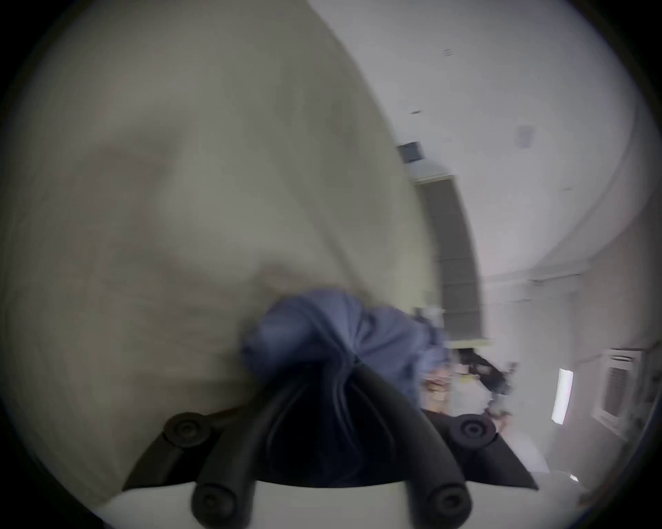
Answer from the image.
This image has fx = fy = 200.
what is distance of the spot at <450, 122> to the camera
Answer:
~73.7 cm.
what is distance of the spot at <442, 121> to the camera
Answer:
~74.7 cm.
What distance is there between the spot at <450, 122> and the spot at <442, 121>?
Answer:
~5.1 cm.
